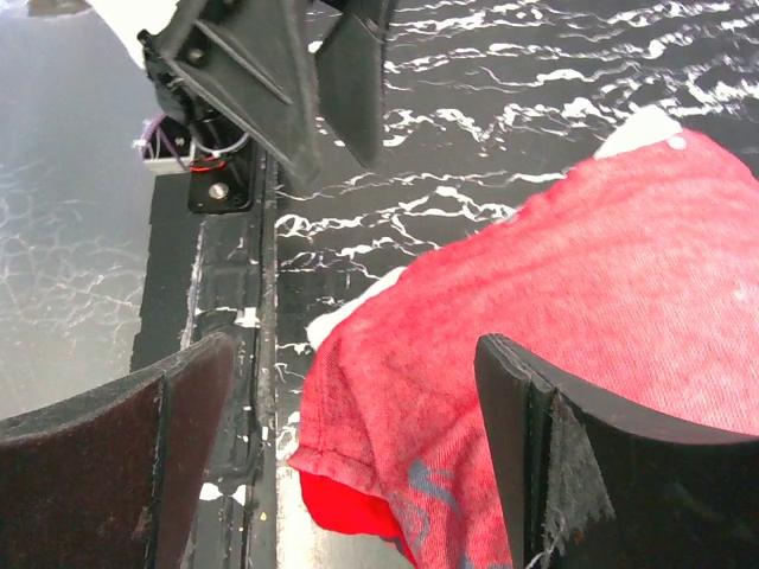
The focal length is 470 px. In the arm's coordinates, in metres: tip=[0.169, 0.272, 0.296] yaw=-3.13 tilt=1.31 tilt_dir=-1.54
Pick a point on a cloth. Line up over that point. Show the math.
Cloth: pixel (623, 275)
Where the gripper would land: (376, 422)
Offset right in the image ≈ 0.131 m
Offset up in the image ≈ 0.057 m
Image right, in the arm's axes = (cos(yaw), sin(yaw)) = (cos(-3.13), sin(-3.13)) = (-1.000, -0.012)
Image up, in the arm's axes = (-sin(yaw), cos(yaw)) = (0.012, -1.000)
Move = offset right × image right + offset up × image up = 0.131 × (-1.000, -0.012) + 0.057 × (0.012, -1.000) = (-0.130, -0.059) m
Target = tip + move = (0.169, 0.272) + (-0.130, -0.059) = (0.039, 0.213) m
Distance to move = √((-0.130)² + (-0.059)²) = 0.143 m
Lined up before the move (within 0.02 m)? 0.143 ≥ 0.02, so no
